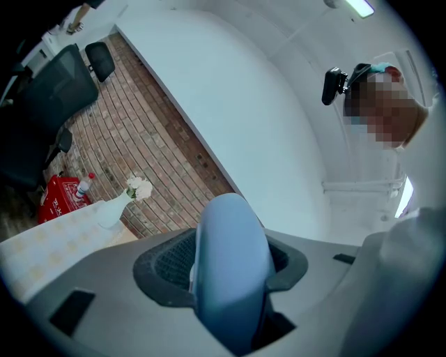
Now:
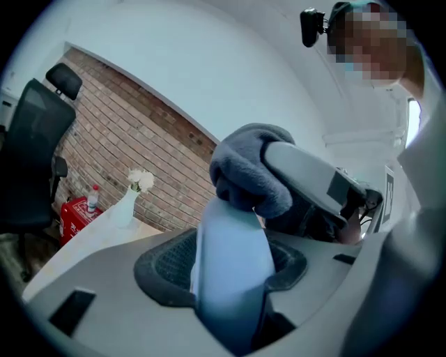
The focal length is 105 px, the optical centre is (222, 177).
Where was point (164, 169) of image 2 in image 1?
[164, 182]
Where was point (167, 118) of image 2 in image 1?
[182, 133]
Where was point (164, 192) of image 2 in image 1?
[157, 203]
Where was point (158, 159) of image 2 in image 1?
[161, 170]
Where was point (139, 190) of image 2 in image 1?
[134, 196]
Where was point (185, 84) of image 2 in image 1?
[207, 108]
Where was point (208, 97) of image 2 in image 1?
[224, 126]
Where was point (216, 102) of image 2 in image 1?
[231, 132]
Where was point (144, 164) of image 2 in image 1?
[146, 170]
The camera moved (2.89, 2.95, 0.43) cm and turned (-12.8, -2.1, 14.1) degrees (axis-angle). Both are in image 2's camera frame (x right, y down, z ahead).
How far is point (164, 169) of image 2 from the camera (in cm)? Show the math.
Same point in image 1: (164, 182)
Lens distortion: too large to triangulate
Estimated depth ~ 69.7 cm
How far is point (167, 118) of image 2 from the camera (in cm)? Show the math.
Same point in image 1: (182, 133)
Lens distortion: too large to triangulate
Estimated depth ~ 67.0 cm
